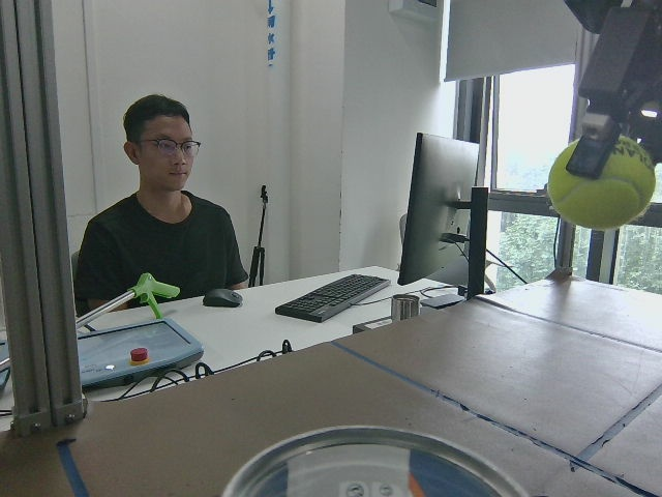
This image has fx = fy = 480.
[request] How far into the scene is the spot at pixel <2, 464>, counting from the camera?
A) 10 inches
B) 18 inches
[reply] B
[request] How far is it from the spot at pixel <339, 145> over to the spot at pixel <2, 464>?
A) 82 inches
B) 40 inches
[reply] A
[request] How far do you reckon the spot at pixel <654, 432> is from the spot at pixel <347, 66>?
A) 123 inches
B) 83 inches
[reply] B
[request] Measure how far the spot at pixel <169, 65> and the spot at pixel <128, 469> are from each other.
A) 386 inches
B) 781 inches
C) 94 inches
D) 190 inches
[reply] C
[request] i need the depth for the spot at pixel <347, 66>
A) 53 inches
B) 92 inches
C) 158 inches
[reply] B
[request] Compare the spot at pixel <339, 145> with the spot at pixel <269, 348>: which one is closer to the camera?
A) the spot at pixel <339, 145>
B) the spot at pixel <269, 348>
[reply] B
[request] 210 inches — is the spot at pixel <169, 65> closer than that to the camera?
A) Yes
B) No
[reply] A
